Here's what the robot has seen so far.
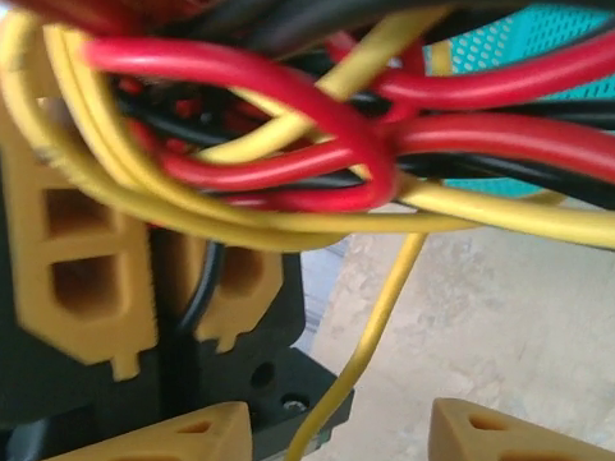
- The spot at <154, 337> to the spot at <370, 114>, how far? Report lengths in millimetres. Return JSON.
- {"result_mm": 49}
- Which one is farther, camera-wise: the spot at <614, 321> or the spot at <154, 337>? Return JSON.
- {"result": "spot at <614, 321>"}
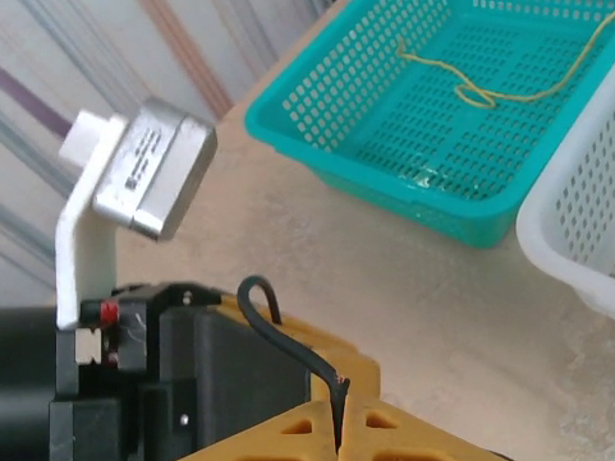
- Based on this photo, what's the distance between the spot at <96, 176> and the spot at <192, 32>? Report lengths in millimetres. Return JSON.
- {"result_mm": 565}
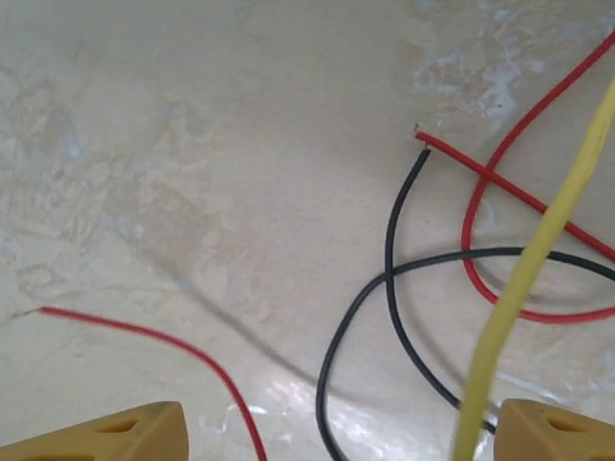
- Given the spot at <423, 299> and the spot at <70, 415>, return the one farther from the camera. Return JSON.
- {"result": "spot at <70, 415>"}
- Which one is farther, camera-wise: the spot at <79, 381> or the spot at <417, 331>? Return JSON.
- {"result": "spot at <79, 381>"}
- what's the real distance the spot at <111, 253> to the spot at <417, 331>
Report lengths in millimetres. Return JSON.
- {"result_mm": 165}
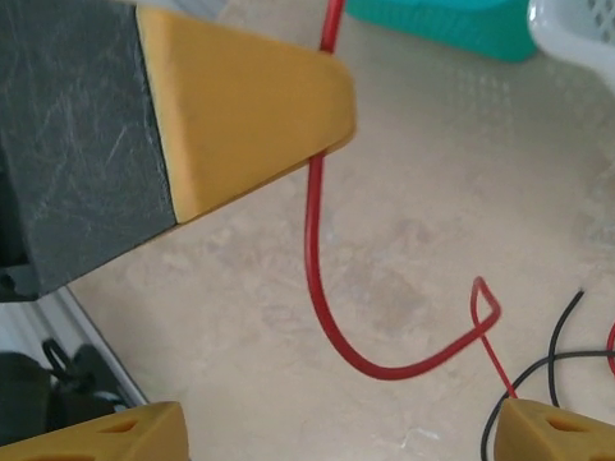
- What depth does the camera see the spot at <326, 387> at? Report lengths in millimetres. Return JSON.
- {"result_mm": 363}
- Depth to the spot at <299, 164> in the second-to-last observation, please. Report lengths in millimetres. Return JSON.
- {"result_mm": 222}
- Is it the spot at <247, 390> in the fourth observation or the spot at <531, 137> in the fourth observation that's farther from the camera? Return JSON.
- {"result": "spot at <247, 390> in the fourth observation"}
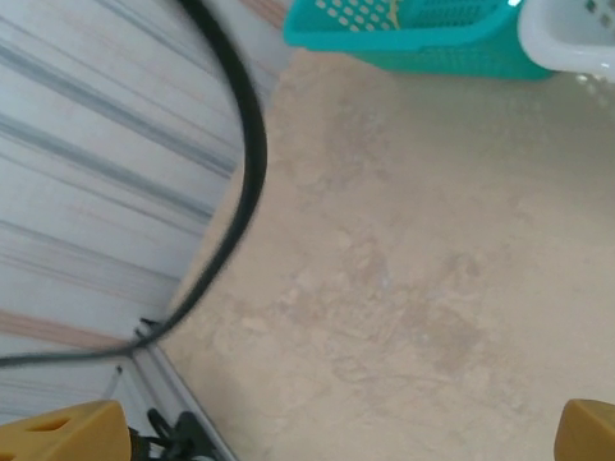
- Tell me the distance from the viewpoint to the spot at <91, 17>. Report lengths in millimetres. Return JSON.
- {"result_mm": 606}
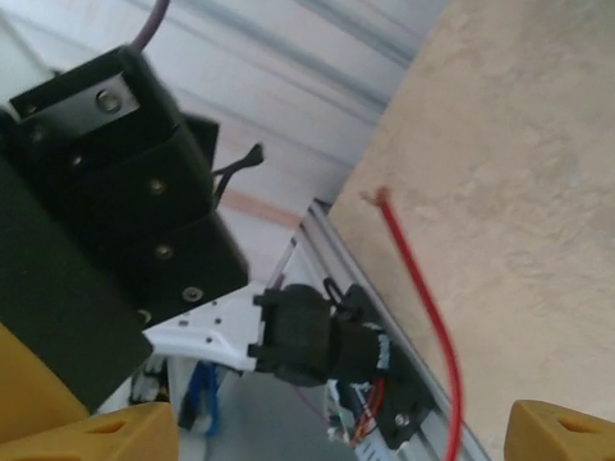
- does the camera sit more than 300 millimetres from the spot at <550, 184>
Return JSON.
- {"result": true}
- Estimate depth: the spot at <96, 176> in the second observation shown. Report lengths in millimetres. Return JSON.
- {"result_mm": 160}
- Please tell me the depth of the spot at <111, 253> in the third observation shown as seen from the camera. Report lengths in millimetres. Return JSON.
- {"result_mm": 268}
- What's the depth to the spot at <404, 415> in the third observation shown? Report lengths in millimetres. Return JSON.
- {"result_mm": 196}
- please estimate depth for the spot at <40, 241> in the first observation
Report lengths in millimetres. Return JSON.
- {"result_mm": 71}
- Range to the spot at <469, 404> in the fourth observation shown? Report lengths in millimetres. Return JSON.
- {"result_mm": 305}
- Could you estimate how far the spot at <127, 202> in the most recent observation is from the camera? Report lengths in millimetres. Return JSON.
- {"result_mm": 126}
